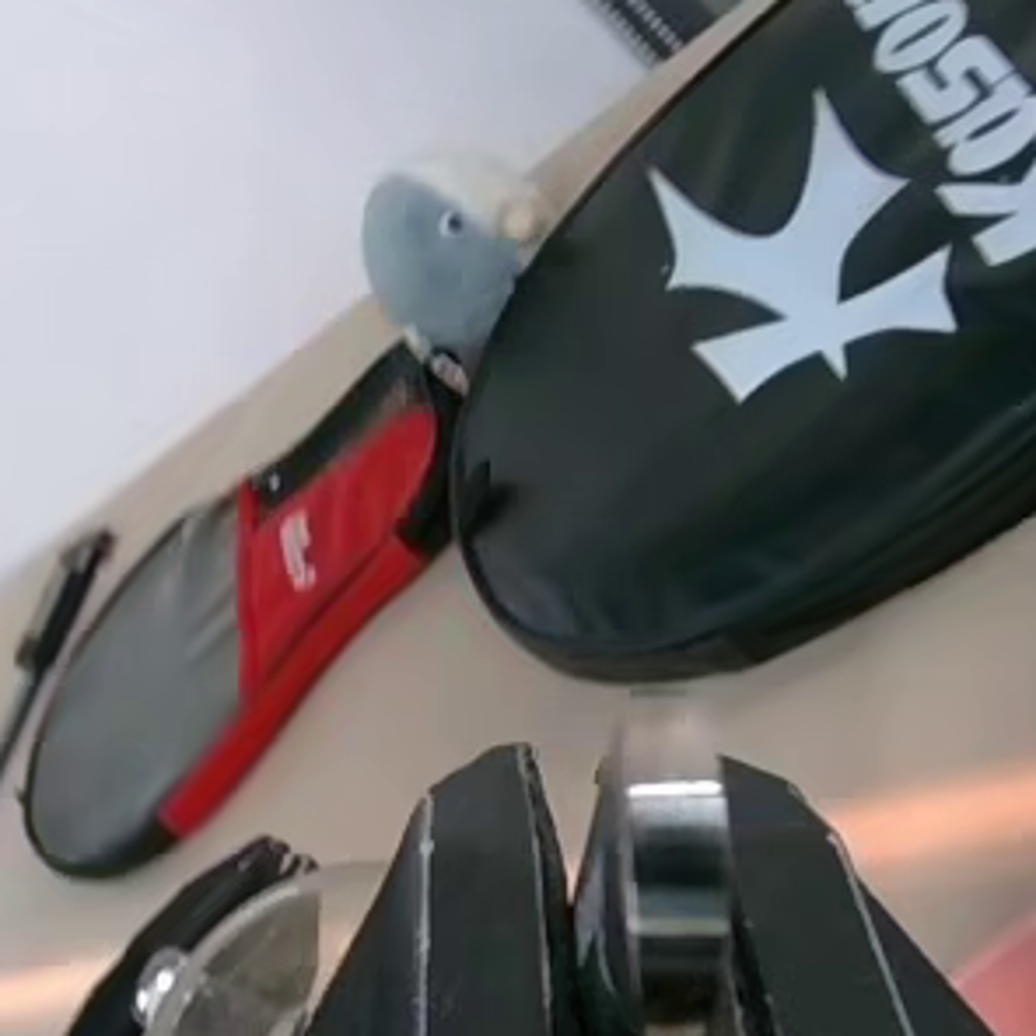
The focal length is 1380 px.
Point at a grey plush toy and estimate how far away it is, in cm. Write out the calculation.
Pixel: (449, 229)
Endpoints: (399, 325), (485, 161)
Size in pixels = √((485 − 399)² + (325 − 161)²) = 185 px
Real size ≈ 6.3 cm
Distance from the camera = focal length × real size ÷ size in pixels = 1380 × 6.3 ÷ 185 = 47.0 cm
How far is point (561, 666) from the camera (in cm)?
39.0
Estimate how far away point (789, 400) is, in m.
0.33
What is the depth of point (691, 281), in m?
0.39
